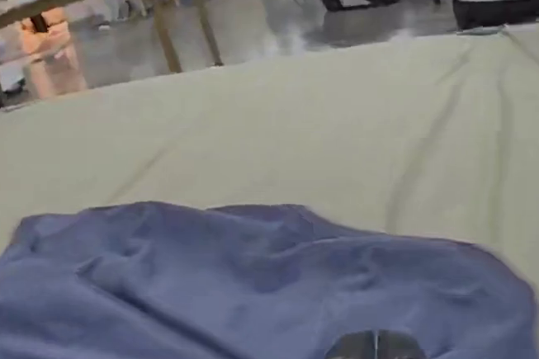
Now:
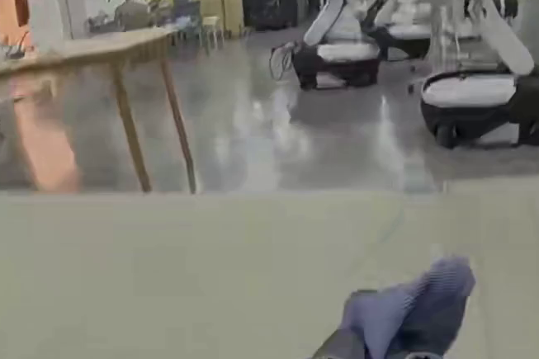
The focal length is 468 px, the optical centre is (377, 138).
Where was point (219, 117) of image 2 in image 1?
[242, 47]
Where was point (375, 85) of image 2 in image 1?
[399, 2]
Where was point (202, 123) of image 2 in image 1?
[231, 51]
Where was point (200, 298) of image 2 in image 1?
[289, 118]
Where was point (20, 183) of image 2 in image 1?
hidden
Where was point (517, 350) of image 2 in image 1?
out of view
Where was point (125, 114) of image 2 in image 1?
[162, 28]
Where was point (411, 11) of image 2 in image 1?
out of view
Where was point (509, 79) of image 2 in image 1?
out of view
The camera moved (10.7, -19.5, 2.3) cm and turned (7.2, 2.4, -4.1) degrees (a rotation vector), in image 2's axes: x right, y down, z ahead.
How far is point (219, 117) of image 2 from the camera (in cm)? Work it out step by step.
Same point in image 1: (242, 47)
Lens distortion: too large to triangulate
Depth ≈ 343.1 cm
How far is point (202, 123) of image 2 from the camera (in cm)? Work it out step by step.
Same point in image 1: (231, 51)
Lens distortion: too large to triangulate
Depth ≈ 332.3 cm
